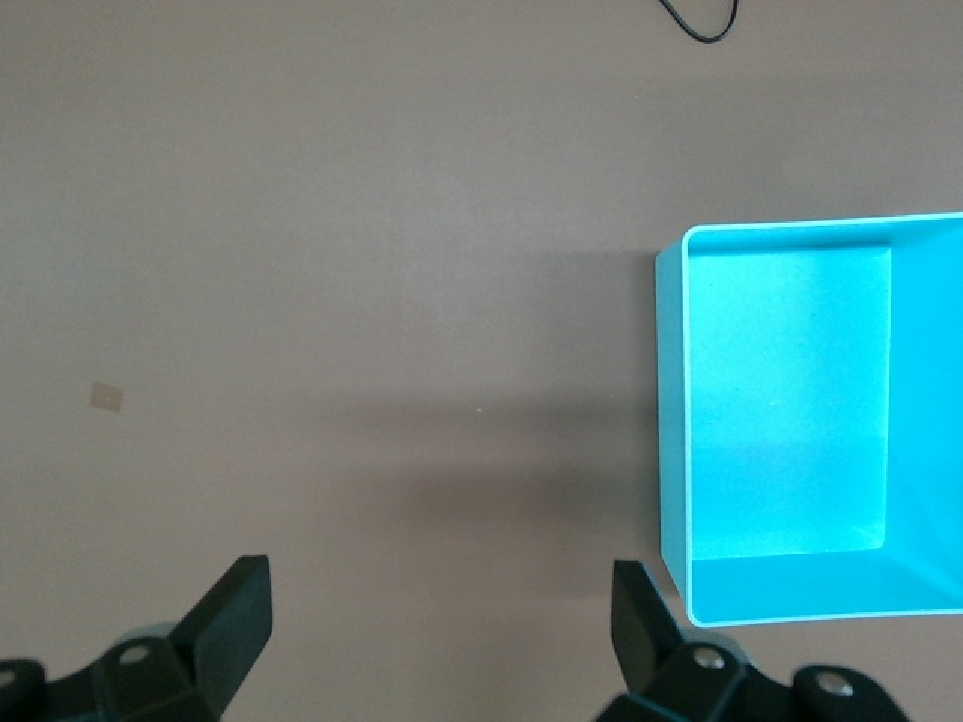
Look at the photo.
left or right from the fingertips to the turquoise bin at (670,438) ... right
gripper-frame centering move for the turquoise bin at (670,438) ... 17.3 centimetres right, then 4.4 centimetres down
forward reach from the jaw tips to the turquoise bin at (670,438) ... 33.3 centimetres
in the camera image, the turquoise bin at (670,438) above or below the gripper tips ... above
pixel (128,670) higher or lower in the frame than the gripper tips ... lower
